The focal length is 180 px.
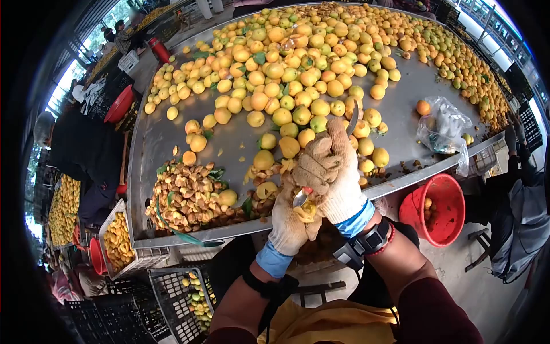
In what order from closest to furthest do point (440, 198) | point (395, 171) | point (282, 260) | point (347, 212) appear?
point (347, 212) < point (282, 260) < point (395, 171) < point (440, 198)

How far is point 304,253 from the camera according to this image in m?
0.61

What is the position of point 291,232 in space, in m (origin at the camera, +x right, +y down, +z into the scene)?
(0.001, 0.088, 0.267)

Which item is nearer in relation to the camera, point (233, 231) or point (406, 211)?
point (233, 231)

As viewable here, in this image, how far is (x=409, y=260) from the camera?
0.22 m

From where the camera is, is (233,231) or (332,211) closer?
(332,211)

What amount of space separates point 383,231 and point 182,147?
624 mm

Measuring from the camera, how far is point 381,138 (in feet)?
1.46

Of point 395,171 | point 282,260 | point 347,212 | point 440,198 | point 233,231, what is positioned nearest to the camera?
point 347,212

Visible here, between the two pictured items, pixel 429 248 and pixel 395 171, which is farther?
pixel 429 248

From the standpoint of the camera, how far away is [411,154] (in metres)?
0.43

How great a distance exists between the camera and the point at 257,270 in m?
0.27

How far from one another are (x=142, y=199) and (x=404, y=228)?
81.4 cm

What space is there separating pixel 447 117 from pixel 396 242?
1.531 feet

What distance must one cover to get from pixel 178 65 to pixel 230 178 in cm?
77.5

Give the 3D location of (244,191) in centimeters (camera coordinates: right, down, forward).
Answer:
(-11.8, 4.1, 44.1)

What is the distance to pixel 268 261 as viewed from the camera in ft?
0.88

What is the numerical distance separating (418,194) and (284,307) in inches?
27.22

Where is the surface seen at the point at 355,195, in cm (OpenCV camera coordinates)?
(9.4, 2.9, 24.1)

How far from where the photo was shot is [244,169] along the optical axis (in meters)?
0.46

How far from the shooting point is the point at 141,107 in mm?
531

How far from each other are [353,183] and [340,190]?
22mm

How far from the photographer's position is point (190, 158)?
46.4cm
